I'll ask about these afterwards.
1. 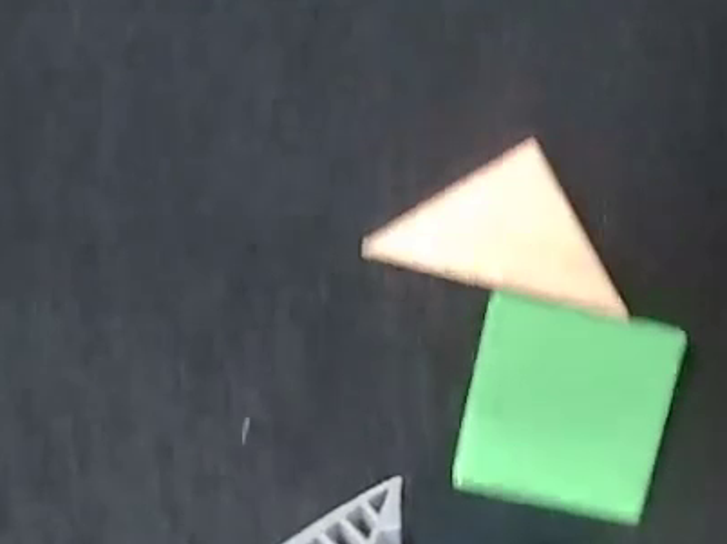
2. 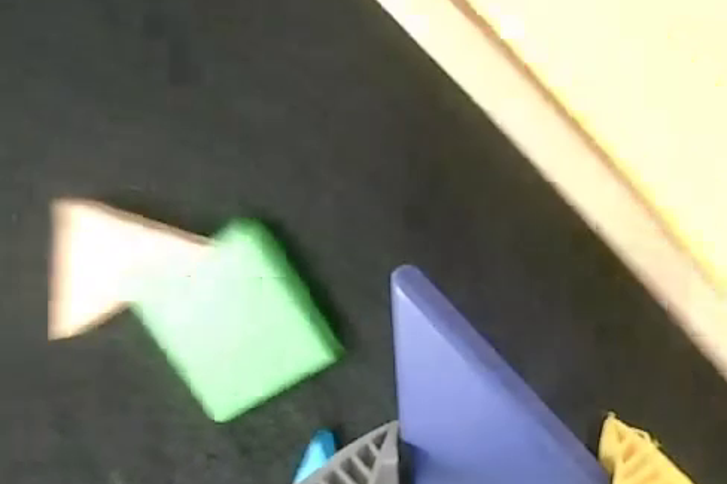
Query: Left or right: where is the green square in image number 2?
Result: Left
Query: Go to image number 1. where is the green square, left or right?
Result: Right
